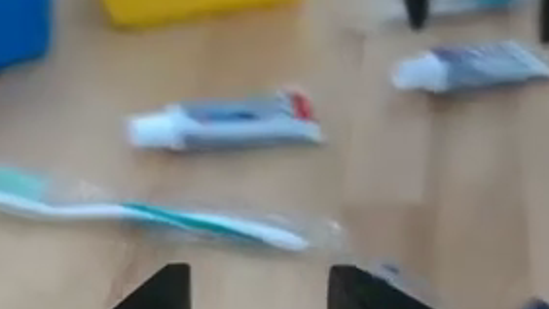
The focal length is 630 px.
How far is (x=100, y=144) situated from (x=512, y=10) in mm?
284

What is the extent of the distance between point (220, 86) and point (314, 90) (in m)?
0.054

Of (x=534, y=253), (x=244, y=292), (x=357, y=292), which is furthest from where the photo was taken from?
(x=534, y=253)

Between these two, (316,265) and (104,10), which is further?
(104,10)

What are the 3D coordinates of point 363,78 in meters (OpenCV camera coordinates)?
(0.050, -0.044, 0.380)

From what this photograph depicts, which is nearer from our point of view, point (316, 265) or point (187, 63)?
point (316, 265)

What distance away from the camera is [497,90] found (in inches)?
15.16

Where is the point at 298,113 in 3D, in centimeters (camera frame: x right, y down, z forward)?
(1.2, -2.2, 34.7)

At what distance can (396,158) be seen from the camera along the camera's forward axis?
34.4 cm

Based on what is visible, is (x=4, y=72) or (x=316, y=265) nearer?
(x=316, y=265)

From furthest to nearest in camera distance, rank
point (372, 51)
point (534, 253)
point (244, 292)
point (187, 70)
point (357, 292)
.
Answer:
point (372, 51) → point (187, 70) → point (534, 253) → point (244, 292) → point (357, 292)

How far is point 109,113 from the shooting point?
1.126ft

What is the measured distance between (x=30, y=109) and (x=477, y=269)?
0.245 metres

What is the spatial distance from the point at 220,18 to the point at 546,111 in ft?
0.655

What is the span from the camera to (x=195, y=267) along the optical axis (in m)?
0.288

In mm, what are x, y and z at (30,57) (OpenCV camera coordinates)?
(-144, -57, 360)

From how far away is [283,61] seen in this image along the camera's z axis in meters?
0.384

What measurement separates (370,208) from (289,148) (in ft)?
0.177

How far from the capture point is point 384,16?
420 millimetres

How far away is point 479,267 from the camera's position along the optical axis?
306 mm

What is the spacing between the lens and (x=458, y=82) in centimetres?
36.9

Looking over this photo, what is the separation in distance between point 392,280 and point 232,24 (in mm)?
193

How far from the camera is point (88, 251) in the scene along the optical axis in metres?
0.287
